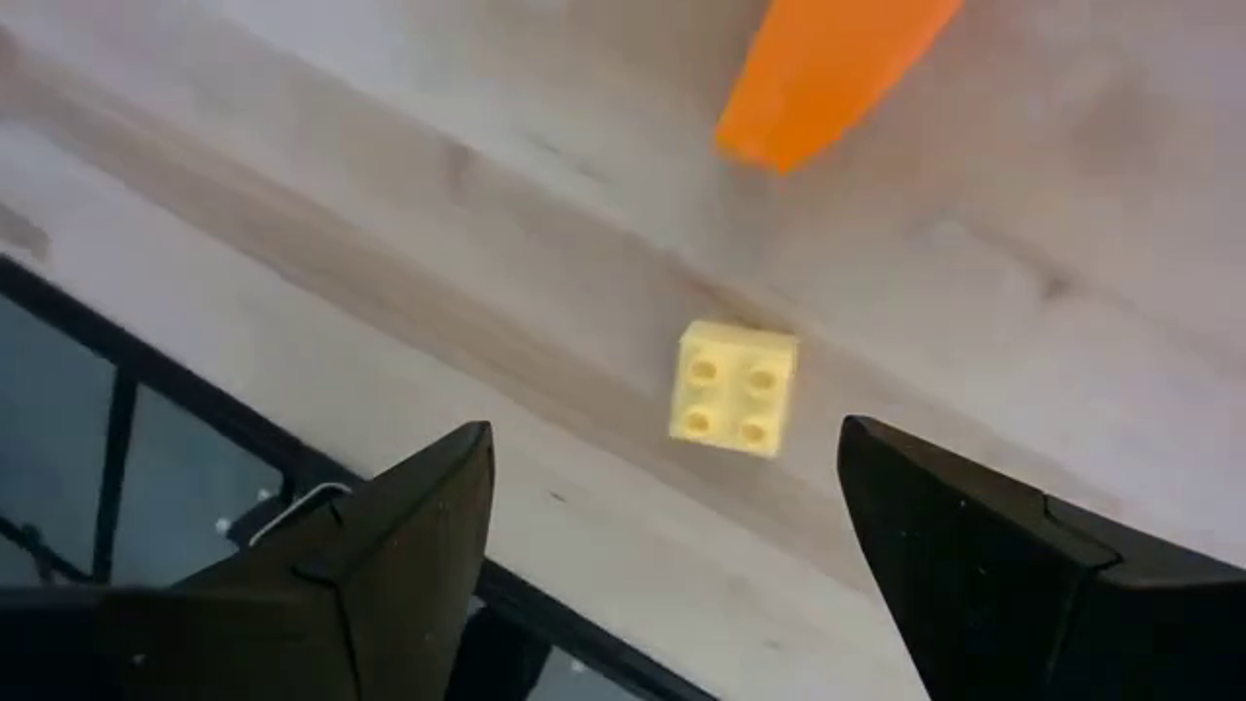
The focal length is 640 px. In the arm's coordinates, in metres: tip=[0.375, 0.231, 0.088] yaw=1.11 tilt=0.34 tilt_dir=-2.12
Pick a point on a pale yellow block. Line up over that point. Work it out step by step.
Pale yellow block: pixel (736, 361)
Spot straight below the gripper: (754, 326)
Offset right in the image ~ -0.003 m
Offset up in the image ~ -0.007 m
Image right, in the arm's axes = (cos(yaw), sin(yaw)) = (cos(1.11), sin(1.11)) = (0.445, 0.896)
Image up, in the arm's axes = (-sin(yaw), cos(yaw)) = (-0.896, 0.445)
Move = offset right * image right + offset up * image up = -0.003 * (0.445, 0.896) + (-0.007) * (-0.896, 0.445) = (0.005, -0.006) m
Target = tip + move = (0.375, 0.231) + (0.005, -0.006) = (0.380, 0.225) m
Distance to move = sqrt(0.005**2 + (-0.006)**2) = 0.008 m
Already lined up (within 0.02 m)? 0.008 < 0.02, so yes
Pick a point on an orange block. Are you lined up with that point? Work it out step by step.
Orange block: pixel (838, 47)
Spot straight below the gripper: (754, 326)
Offset right in the image ~ 0.016 m
Offset up in the image ~ 0.071 m
Image right, in the arm's axes = (cos(yaw), sin(yaw)) = (cos(1.11), sin(1.11)) = (0.445, 0.896)
Image up, in the arm's axes = (-sin(yaw), cos(yaw)) = (-0.896, 0.445)
Move = offset right * image right + offset up * image up = 0.016 * (0.445, 0.896) + 0.071 * (-0.896, 0.445) = (-0.056, 0.046) m
Target = tip + move = (0.375, 0.231) + (-0.056, 0.046) = (0.319, 0.277) m
Distance to move = sqrt((-0.056)**2 + 0.046**2) = 0.072 m
Lined up (within 0.02 m)? 0.072 >= 0.02, so no
